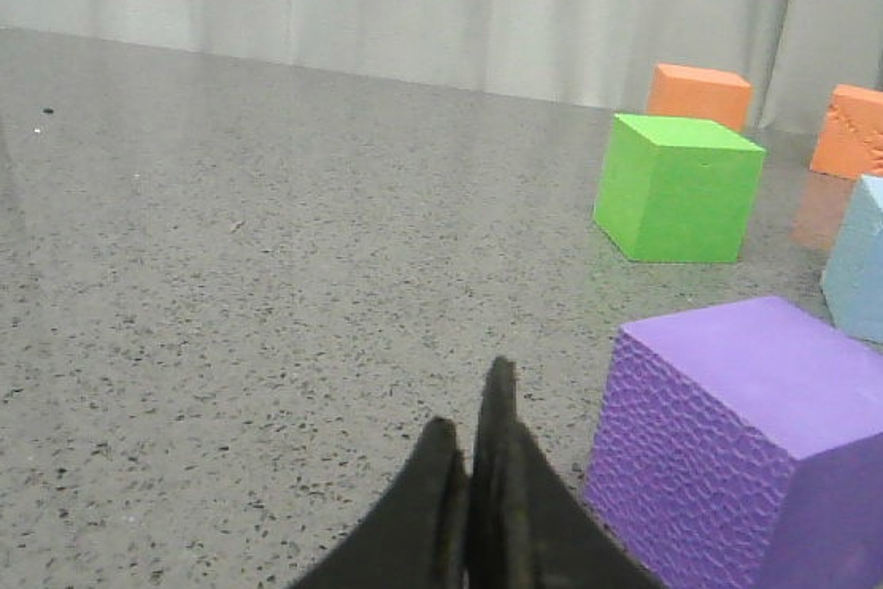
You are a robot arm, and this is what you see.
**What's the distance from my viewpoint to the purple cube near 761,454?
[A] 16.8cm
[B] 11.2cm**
A

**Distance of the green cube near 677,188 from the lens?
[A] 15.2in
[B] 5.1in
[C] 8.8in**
A

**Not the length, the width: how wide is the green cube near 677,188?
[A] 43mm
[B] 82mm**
B

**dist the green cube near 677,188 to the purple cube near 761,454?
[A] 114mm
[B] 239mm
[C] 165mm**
B

